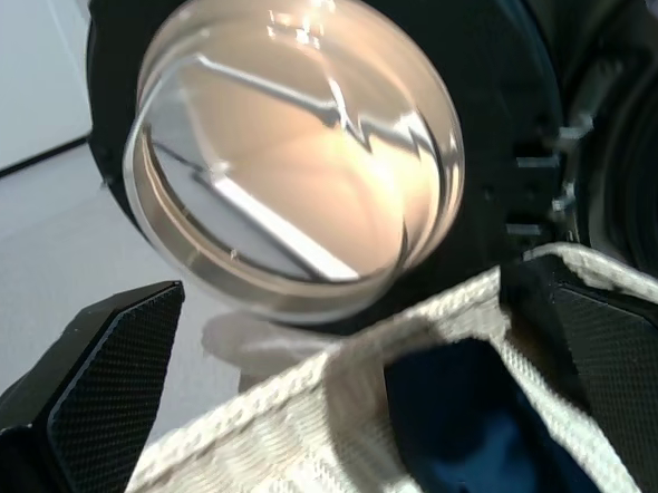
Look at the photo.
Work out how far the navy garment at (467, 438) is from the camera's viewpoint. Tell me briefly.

The navy garment at (467, 438) sits about 269 millimeters away.

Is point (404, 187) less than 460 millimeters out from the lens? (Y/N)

Y

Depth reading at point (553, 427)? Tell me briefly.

Its depth is about 285 millimeters.

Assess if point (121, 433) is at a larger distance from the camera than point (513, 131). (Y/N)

N

